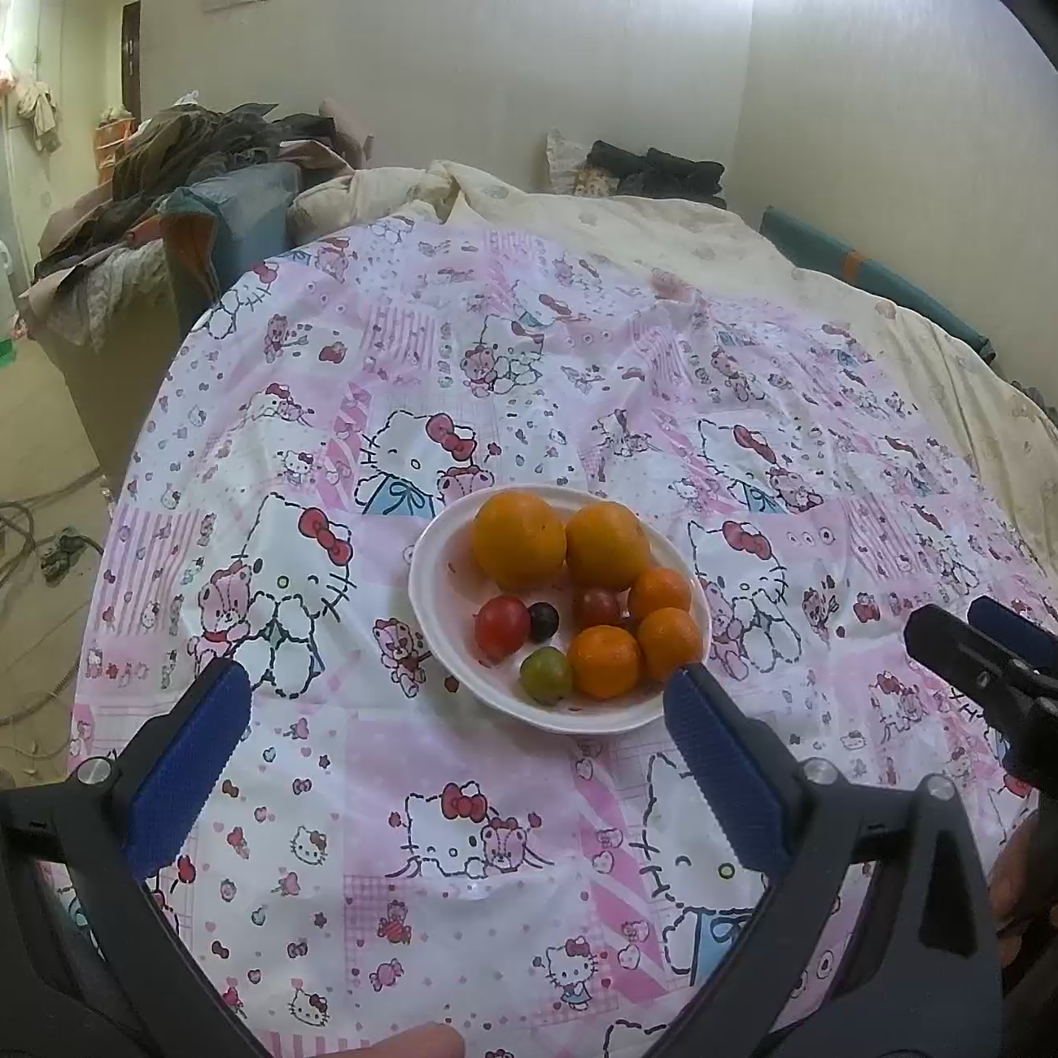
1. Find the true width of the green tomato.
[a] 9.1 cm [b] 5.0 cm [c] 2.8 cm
[c] 2.8 cm
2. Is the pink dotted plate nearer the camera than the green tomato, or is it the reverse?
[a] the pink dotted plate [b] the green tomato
[b] the green tomato
